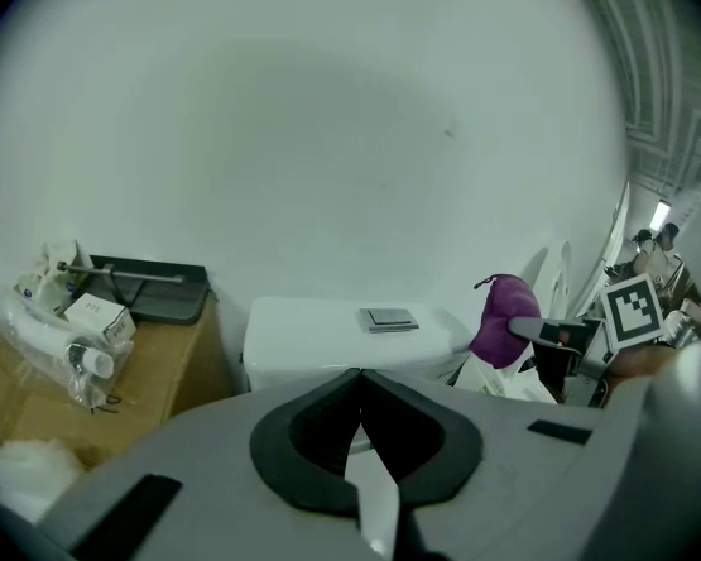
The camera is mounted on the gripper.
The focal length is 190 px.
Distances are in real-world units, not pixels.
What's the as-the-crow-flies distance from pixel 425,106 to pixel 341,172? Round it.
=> about 0.20 meters
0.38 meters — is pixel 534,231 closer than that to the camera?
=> no
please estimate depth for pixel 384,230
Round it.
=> about 0.37 meters
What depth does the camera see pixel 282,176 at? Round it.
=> about 0.28 meters
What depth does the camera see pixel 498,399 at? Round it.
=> about 0.06 meters
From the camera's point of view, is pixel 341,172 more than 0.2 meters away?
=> yes
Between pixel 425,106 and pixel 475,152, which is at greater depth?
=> pixel 475,152
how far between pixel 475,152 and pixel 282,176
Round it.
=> about 0.40 meters
